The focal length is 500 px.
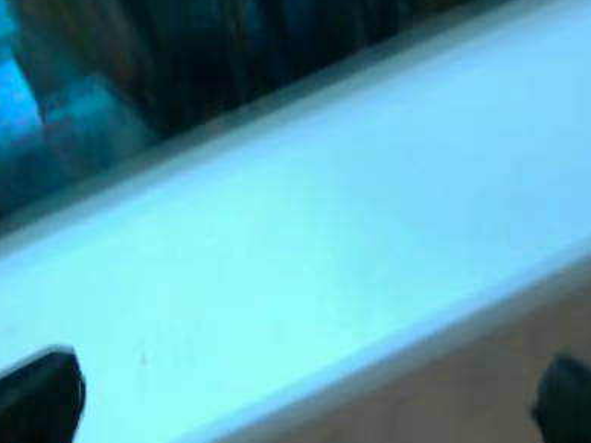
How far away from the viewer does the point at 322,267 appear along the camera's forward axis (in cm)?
67.6

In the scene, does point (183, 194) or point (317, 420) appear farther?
point (317, 420)

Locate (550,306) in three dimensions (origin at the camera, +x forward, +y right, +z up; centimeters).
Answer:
(73.3, 38.2, -12.7)

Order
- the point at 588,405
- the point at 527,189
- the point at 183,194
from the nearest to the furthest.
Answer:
the point at 588,405 → the point at 183,194 → the point at 527,189

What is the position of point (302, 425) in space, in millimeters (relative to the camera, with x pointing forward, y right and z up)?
(720, 10, -293)

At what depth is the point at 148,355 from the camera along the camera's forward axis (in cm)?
67.7

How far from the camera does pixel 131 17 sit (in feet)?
2.243

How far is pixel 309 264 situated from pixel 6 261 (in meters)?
0.391

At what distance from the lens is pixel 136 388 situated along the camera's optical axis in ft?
2.242

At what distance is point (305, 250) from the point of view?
0.670 metres

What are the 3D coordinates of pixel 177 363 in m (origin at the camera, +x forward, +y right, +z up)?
(0.682, -0.160, -0.192)

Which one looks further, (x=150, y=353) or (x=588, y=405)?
(x=150, y=353)

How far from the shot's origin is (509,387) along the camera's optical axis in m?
0.638

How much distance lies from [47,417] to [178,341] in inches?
24.19

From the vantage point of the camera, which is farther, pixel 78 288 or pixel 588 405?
pixel 78 288

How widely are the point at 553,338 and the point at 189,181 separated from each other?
54.0 centimetres

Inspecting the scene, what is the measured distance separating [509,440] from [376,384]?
0.646 feet

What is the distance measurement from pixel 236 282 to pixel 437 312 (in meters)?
0.289

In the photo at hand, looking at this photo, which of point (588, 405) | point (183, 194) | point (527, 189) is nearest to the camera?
point (588, 405)

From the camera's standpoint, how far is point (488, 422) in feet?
1.985

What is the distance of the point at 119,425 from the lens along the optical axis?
690mm

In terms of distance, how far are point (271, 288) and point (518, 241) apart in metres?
0.357

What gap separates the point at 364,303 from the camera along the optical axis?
0.691 m
